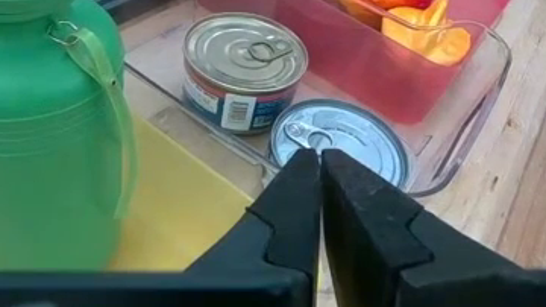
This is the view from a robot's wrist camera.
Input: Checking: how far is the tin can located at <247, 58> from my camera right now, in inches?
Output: 13.3 in
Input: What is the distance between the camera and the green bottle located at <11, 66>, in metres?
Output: 0.155 m
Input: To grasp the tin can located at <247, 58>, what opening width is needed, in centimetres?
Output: 8.0 cm
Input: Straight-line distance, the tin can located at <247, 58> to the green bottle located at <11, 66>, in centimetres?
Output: 19.5 cm
